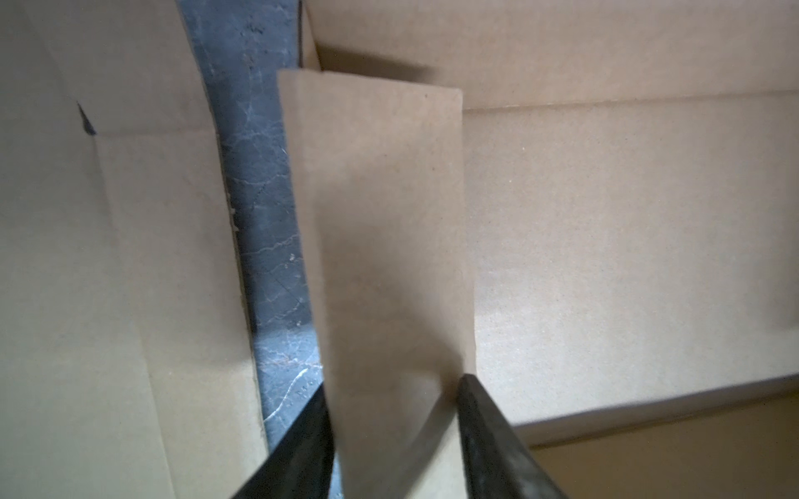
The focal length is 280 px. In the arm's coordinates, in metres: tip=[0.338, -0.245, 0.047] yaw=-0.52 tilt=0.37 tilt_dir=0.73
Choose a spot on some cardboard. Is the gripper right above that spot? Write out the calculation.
Cardboard: pixel (131, 406)
Going straight down, the gripper lands at: (396, 398)
Gap right in the picture ≈ -0.107 m
Gap up in the picture ≈ -0.019 m
Picture right, in the arm's axes = (cos(yaw), sin(yaw)) = (cos(-0.52), sin(-0.52)) = (0.868, -0.497)
Picture up, in the arm's axes = (-sin(yaw), cos(yaw)) = (0.497, 0.868)
Move = gap right * picture right + gap up * picture up = -0.107 * (0.868, -0.497) + (-0.019) * (0.497, 0.868) = (-0.102, 0.037) m
New position = tip + move = (0.338, -0.245) + (-0.102, 0.037) = (0.236, -0.208) m
Length of the move = sqrt((-0.102)^2 + 0.037^2) = 0.109 m
Lined up (within 0.02 m)? 0.109 >= 0.02, so no
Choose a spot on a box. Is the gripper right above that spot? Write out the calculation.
Box: pixel (595, 189)
Going straight down, the gripper lands at: (396, 398)
Gap right in the picture ≈ 0.093 m
Gap up in the picture ≈ 0.066 m
Picture right, in the arm's axes = (cos(yaw), sin(yaw)) = (cos(-0.52), sin(-0.52)) = (0.868, -0.497)
Picture up, in the arm's axes = (-sin(yaw), cos(yaw)) = (0.497, 0.868)
Move = gap right * picture right + gap up * picture up = 0.093 * (0.868, -0.497) + 0.066 * (0.497, 0.868) = (0.114, 0.011) m
New position = tip + move = (0.338, -0.245) + (0.114, 0.011) = (0.452, -0.234) m
Length of the move = sqrt(0.114^2 + 0.011^2) = 0.115 m
Lined up (within 0.02 m)? 0.115 >= 0.02, so no
